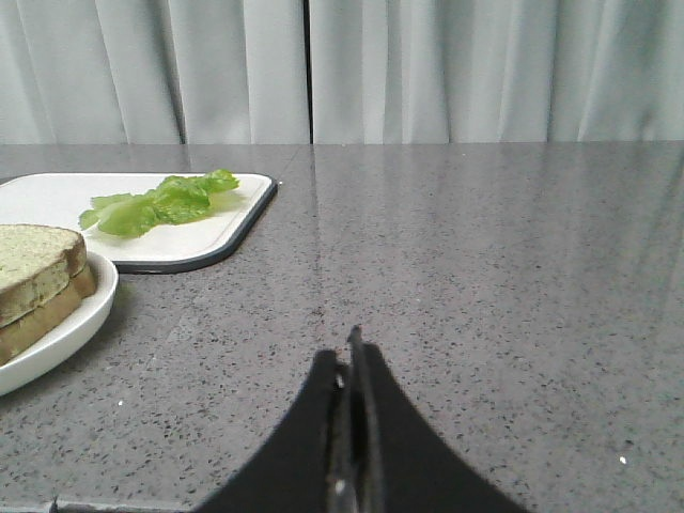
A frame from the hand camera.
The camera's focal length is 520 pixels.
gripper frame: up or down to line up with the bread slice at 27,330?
down
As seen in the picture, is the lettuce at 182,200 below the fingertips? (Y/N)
N
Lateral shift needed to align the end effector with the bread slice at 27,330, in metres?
left by 0.177 metres
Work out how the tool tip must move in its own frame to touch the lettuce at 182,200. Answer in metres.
left by 0.146 metres, down by 0.058 metres and forward by 0.357 metres
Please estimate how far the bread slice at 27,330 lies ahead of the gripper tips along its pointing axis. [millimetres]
160 millimetres
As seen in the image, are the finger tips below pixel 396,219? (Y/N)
Y
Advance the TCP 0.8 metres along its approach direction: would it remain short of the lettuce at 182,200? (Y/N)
N
